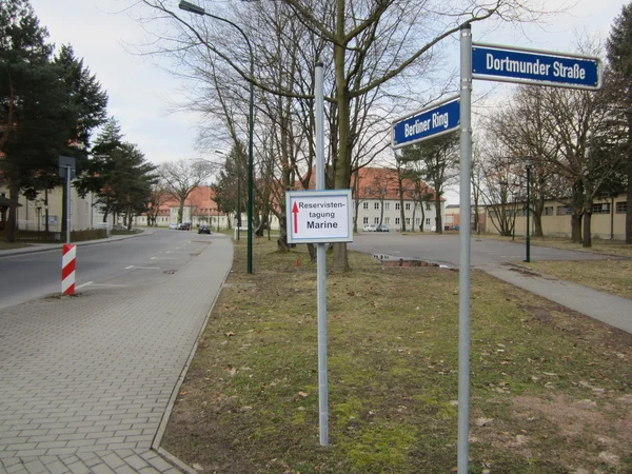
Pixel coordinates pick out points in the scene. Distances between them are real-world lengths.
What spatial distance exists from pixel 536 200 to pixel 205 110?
3561 centimetres

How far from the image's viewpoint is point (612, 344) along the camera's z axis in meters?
6.64

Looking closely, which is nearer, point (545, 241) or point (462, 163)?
point (462, 163)

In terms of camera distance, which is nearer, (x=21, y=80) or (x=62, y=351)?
(x=62, y=351)

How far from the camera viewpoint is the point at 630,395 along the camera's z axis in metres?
4.58

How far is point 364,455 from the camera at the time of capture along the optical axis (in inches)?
131

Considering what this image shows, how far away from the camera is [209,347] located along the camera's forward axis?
645 cm

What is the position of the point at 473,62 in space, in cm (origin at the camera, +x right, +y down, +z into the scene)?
(86, -95, 262)

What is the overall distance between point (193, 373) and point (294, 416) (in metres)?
1.74

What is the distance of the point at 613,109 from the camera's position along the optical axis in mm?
25234

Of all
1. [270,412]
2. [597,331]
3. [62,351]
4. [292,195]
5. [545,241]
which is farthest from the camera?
[545,241]

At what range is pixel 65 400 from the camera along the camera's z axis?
4434 mm

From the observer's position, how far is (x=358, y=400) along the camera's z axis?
437 centimetres

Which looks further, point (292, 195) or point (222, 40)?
point (222, 40)

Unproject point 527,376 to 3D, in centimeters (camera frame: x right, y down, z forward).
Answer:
(226, 149, 512)

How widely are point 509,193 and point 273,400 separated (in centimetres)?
4982

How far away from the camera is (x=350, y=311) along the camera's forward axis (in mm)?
8656

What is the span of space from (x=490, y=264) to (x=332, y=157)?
7645mm

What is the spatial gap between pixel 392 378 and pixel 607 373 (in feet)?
7.98

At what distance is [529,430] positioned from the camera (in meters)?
3.78

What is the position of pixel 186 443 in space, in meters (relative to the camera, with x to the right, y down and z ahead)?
(-0.97, 1.55, 3.59)

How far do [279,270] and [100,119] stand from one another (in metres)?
29.3

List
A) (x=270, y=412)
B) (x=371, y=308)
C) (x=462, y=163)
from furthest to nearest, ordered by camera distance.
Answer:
(x=371, y=308)
(x=270, y=412)
(x=462, y=163)
